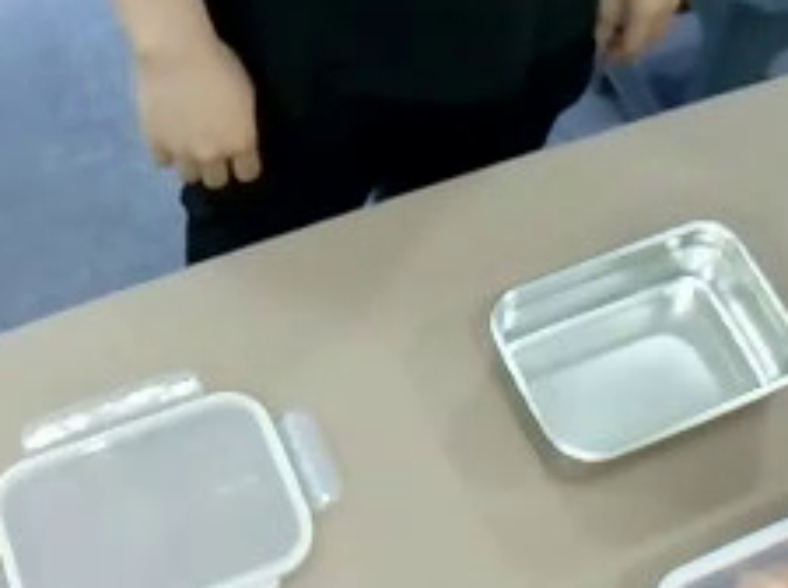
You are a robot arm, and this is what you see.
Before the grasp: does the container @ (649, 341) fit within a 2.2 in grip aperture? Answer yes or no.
no
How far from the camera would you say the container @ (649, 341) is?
33 in
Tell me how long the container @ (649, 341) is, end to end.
7 in
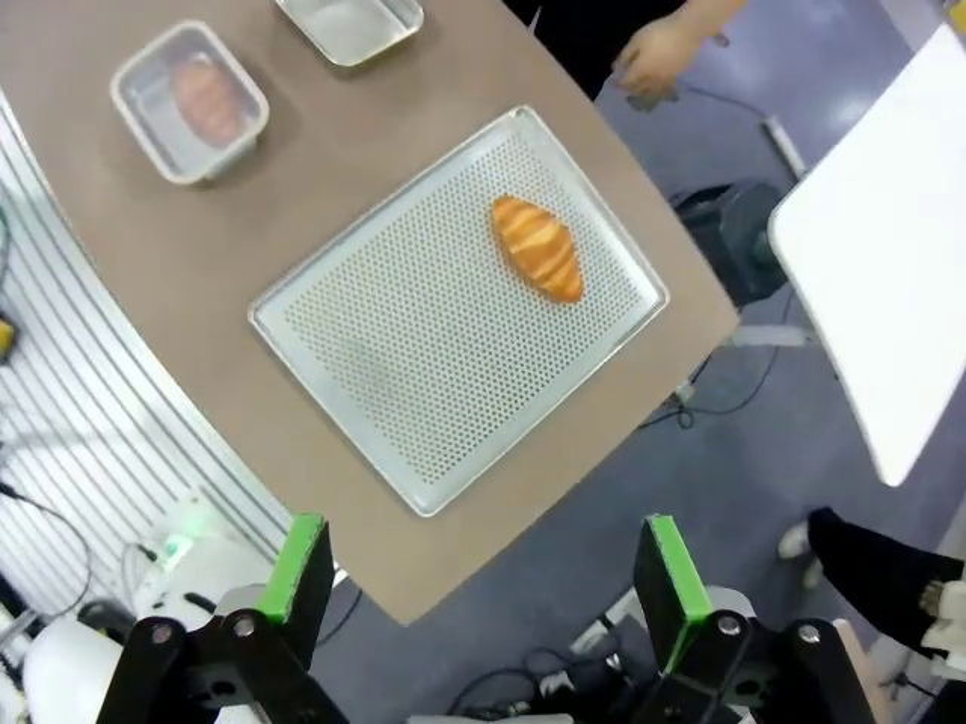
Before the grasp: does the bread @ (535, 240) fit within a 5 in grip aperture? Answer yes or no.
yes
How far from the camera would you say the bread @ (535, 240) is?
23 in
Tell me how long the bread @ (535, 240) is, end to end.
5 in
